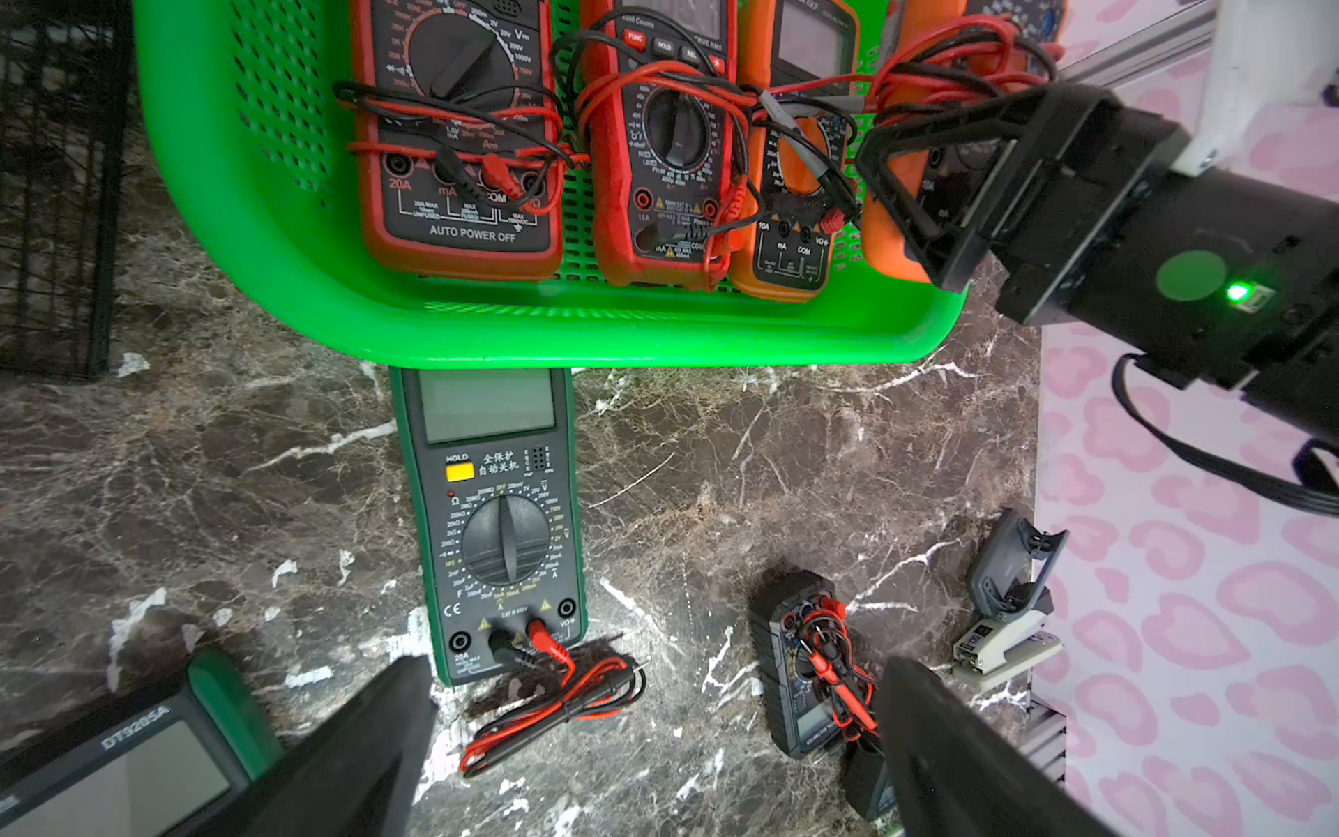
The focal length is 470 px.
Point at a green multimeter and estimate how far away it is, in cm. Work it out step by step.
Pixel: (485, 423)
Edges: (418, 527), (577, 517)
Span in pixels = √((577 - 418)² + (527 - 517)²) = 159 px
Actual span ≈ 7.8 cm
Depth = focal length × actual span / span in pixels = 470 × 7.8 / 159 = 23.1 cm
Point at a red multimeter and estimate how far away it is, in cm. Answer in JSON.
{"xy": [662, 137], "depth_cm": 23.7}
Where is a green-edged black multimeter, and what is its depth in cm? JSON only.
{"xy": [164, 751], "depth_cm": 18.6}
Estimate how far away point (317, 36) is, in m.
0.20
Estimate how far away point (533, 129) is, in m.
0.22
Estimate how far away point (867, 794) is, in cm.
37.9
